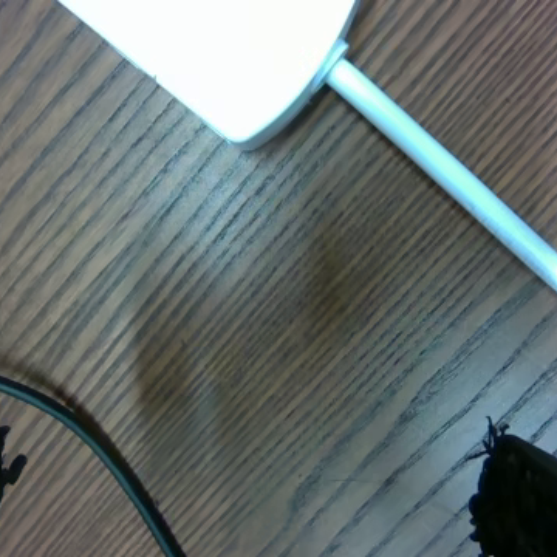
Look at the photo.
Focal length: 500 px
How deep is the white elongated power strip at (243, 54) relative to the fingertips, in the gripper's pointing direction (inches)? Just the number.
2.5
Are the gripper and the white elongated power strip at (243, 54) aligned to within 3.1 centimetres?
Nope.
